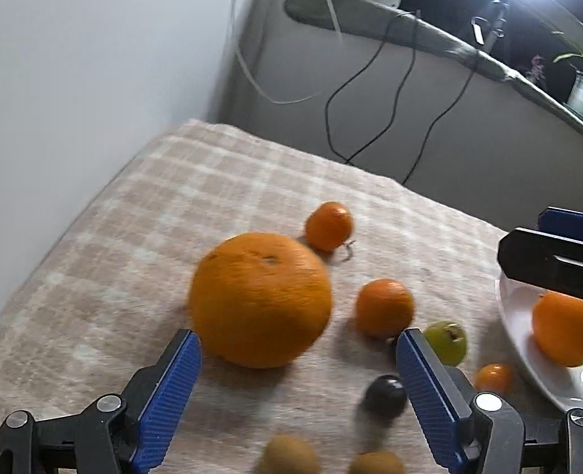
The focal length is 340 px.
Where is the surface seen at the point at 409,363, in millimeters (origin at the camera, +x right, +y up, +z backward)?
(38, -40, -100)

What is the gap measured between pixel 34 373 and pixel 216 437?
99 mm

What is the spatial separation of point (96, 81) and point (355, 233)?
9.45 inches

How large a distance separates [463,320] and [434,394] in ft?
0.643

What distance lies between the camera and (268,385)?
16.7cm

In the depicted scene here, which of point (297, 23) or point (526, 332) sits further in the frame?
point (297, 23)

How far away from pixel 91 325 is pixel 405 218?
28.7 cm

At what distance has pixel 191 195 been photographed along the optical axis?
10.43 inches

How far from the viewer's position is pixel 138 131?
0.971ft

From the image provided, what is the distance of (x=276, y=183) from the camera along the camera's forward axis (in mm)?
311

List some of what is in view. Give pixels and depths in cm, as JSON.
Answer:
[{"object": "table", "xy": [122, 231], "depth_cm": 21.7}, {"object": "dark fruit", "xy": [384, 396], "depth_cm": 16.2}, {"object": "plate", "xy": [521, 317], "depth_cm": 25.7}, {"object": "big orange", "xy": [259, 301], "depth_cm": 14.8}, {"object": "stem", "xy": [350, 250], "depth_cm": 27.2}, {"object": "tiny orange fruit", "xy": [493, 378], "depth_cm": 18.7}]

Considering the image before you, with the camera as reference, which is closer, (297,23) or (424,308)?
(424,308)

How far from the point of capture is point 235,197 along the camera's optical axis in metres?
0.280

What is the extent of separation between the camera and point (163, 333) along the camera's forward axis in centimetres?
17.1

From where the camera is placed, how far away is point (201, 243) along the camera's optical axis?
0.756ft

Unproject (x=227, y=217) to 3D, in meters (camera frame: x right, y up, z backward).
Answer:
(-0.049, 0.015, -0.259)

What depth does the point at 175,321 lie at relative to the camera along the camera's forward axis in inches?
7.08

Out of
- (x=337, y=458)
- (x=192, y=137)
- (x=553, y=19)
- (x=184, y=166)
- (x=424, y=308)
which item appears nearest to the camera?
(x=337, y=458)
